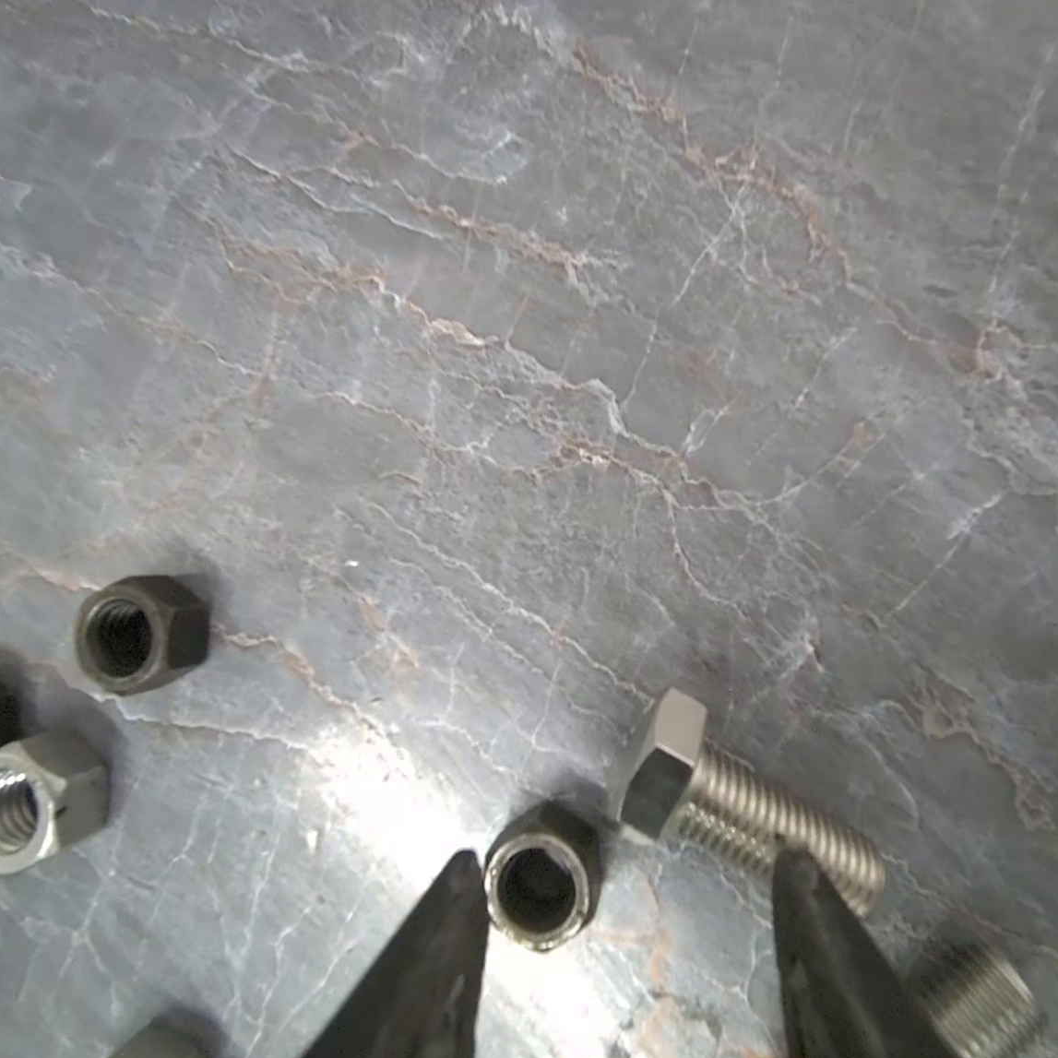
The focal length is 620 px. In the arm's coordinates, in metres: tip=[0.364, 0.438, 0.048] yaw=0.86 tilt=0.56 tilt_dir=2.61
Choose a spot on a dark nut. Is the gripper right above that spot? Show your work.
Dark nut: at (541, 885)
Spot straight below the gripper: (633, 833)
Gap right in the picture ≈ -0.019 m
Gap up in the picture ≈ -0.012 m
Picture right, in the arm's axes = (cos(yaw), sin(yaw)) = (cos(0.86), sin(0.86)) = (0.652, 0.758)
Picture up, in the arm's axes = (-sin(yaw), cos(yaw)) = (-0.758, 0.652)
Move = gap right * picture right + gap up * picture up = -0.019 * (0.652, 0.758) + (-0.012) * (-0.758, 0.652) = (-0.003, -0.022) m
Target = tip + move = (0.364, 0.438) + (-0.003, -0.022) = (0.361, 0.416) m
Length of the move = sqrt((-0.003)^2 + (-0.022)^2) = 0.022 m
Lined up (within 0.02 m)? 0.022 >= 0.02, so no
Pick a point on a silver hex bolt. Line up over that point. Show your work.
Silver hex bolt: at (754, 814)
Spot straight below the gripper: (633, 833)
Gap right in the picture ≈ 0.023 m
Gap up in the picture ≈ 0.004 m
Picture right, in the arm's axes = (cos(yaw), sin(yaw)) = (cos(0.86), sin(0.86)) = (0.652, 0.758)
Picture up, in the arm's axes = (-sin(yaw), cos(yaw)) = (-0.758, 0.652)
Move = gap right * picture right + gap up * picture up = 0.023 * (0.652, 0.758) + 0.004 * (-0.758, 0.652) = (0.012, 0.020) m
Target = tip + move = (0.364, 0.438) + (0.012, 0.020) = (0.376, 0.458) m
Length of the move = sqrt(0.012^2 + 0.020^2) = 0.023 m
Lined up before moving (within 0.02 m)? 0.023 >= 0.02, so no
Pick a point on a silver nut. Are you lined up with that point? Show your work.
Silver nut: at (24, 804)
Spot straight below the gripper: (633, 833)
Gap right in the picture ≈ -0.136 m
Gap up in the picture ≈ -0.002 m
Picture right, in the arm's axes = (cos(yaw), sin(yaw)) = (cos(0.86), sin(0.86)) = (0.652, 0.758)
Picture up, in the arm's axes = (-sin(yaw), cos(yaw)) = (-0.758, 0.652)
Move = gap right * picture right + gap up * picture up = -0.136 * (0.652, 0.758) + (-0.002) * (-0.758, 0.652) = (-0.087, -0.104) m
Target = tip + move = (0.364, 0.438) + (-0.087, -0.104) = (0.277, 0.334) m
Length of the move = sqrt((-0.087)^2 + (-0.104)^2) = 0.136 m
Lined up (within 0.02 m)? 0.136 >= 0.02, so no
